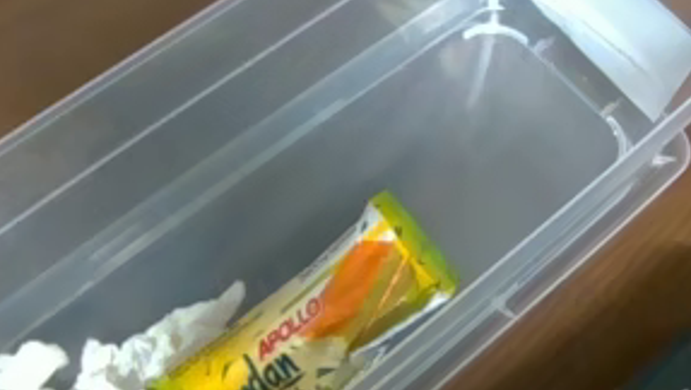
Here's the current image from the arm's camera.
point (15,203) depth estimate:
266 mm
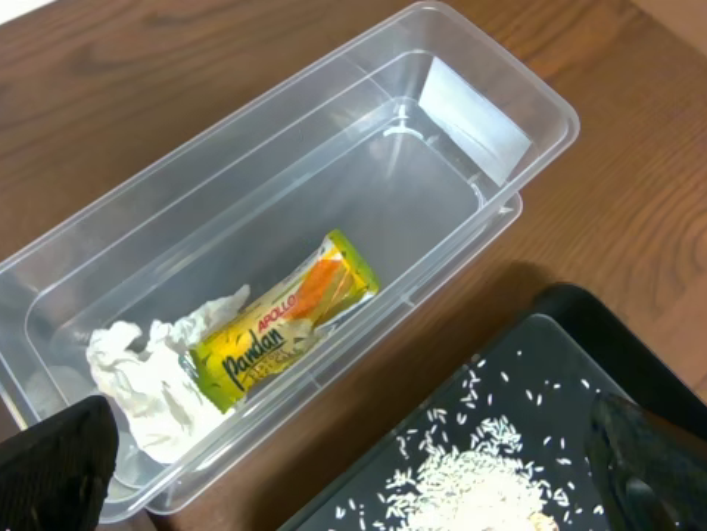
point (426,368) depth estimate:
322 mm
